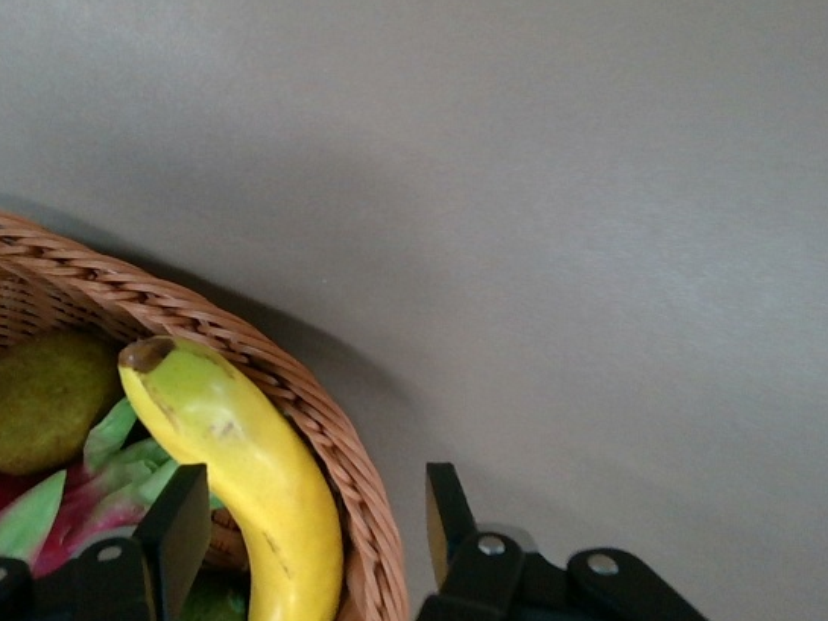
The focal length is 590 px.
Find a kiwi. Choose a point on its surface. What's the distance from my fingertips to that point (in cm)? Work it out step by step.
Where the fingertips would meet: pixel (316, 489), depth ~ 16.4 cm
Kiwi: pixel (28, 410), depth ~ 24.5 cm
Forward = object depth - fingertip depth = 24.5 - 16.4 = 8.1 cm
Right of the fingertips ~ -12.6 cm
Down from the fingertips ~ -0.3 cm
Distance = sqrt(forward**2 + right**2 + down**2) = sqrt(8.1**2 + (-12.6)**2 + (-0.3)**2) = 15.0 cm
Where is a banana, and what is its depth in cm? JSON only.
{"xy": [204, 410], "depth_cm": 19.3}
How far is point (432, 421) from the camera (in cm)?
27.9
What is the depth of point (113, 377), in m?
0.26
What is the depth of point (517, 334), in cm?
26.8
